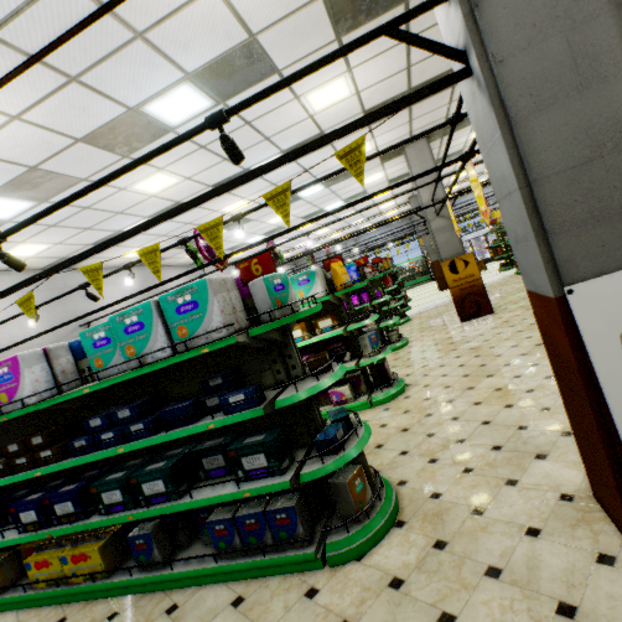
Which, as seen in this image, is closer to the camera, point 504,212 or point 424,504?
point 504,212

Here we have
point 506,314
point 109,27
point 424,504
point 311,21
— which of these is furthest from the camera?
point 506,314

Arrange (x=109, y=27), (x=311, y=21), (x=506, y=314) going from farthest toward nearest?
(x=506, y=314) → (x=311, y=21) → (x=109, y=27)

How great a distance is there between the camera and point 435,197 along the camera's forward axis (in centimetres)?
1097

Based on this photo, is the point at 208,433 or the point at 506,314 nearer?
the point at 208,433

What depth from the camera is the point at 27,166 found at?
5.46 metres

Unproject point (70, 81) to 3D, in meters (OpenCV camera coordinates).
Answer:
(-2.55, -2.43, 4.20)

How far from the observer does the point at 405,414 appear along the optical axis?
556 cm

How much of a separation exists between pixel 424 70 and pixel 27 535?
848 centimetres

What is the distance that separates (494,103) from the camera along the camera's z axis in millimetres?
2135

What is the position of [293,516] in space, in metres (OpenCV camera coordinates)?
(-0.14, 1.62, 3.10)

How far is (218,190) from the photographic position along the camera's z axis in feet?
9.04

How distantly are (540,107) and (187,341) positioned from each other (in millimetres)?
2724

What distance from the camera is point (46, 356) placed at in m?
3.87

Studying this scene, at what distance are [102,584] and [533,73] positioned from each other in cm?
510

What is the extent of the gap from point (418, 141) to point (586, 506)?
10148 millimetres

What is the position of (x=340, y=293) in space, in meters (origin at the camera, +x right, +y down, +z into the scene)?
(0.46, -0.28, 6.30)

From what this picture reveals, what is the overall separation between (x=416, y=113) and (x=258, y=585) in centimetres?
911

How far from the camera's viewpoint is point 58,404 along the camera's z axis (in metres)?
3.66

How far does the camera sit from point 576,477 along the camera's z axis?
10.1 feet

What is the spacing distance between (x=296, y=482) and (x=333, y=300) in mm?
3706

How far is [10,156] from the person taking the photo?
5100mm

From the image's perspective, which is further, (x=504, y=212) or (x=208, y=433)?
(x=208, y=433)
